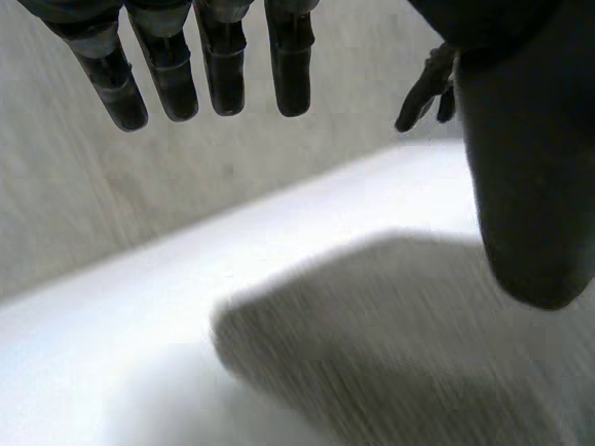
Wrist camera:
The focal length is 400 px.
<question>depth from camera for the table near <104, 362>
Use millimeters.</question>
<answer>362 millimeters.</answer>
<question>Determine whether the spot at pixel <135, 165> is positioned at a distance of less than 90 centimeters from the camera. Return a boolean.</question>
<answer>True</answer>
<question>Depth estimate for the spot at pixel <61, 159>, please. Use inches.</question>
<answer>23.2 inches.</answer>
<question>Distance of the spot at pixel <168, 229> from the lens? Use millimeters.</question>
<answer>690 millimeters.</answer>
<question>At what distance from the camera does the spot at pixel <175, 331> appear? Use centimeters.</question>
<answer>38.5 centimeters.</answer>
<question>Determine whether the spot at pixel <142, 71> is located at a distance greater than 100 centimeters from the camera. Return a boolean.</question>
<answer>False</answer>
